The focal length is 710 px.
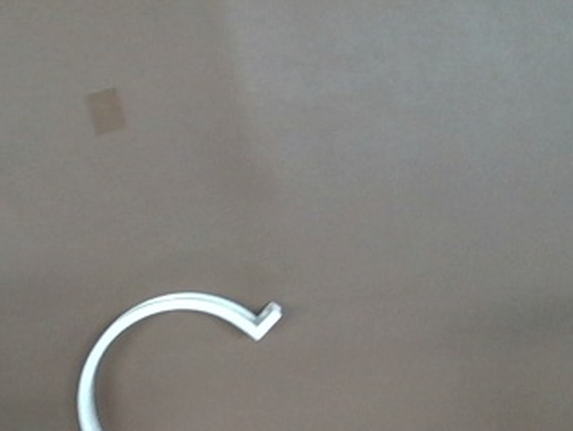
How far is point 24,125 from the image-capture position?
50.4 cm

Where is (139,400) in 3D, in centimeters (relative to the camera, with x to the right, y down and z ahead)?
(-11.4, 14.4, 53.0)

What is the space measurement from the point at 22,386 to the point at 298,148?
27.7cm

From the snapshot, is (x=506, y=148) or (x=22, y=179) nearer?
(x=22, y=179)

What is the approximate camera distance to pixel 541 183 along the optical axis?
0.563 meters

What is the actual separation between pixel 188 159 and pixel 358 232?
138 millimetres

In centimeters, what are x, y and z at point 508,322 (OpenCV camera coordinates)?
(16.9, 8.4, 56.7)

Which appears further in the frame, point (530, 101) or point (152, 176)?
point (530, 101)

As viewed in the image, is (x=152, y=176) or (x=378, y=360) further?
(x=378, y=360)

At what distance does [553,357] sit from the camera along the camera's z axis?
57.5cm

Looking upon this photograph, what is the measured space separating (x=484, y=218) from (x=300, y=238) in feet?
0.458

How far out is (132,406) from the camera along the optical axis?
1.737 feet

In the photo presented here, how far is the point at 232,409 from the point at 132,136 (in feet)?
0.731

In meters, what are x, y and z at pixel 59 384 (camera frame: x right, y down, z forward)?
(-0.175, 0.130, 0.520)

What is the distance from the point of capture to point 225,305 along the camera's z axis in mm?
521

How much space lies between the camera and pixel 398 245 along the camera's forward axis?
551 mm

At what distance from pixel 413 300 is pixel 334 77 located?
6.97 inches

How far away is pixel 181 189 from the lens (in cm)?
52.4

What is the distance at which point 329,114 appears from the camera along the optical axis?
0.536m

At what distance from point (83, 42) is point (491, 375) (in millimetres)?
399

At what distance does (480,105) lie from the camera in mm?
552
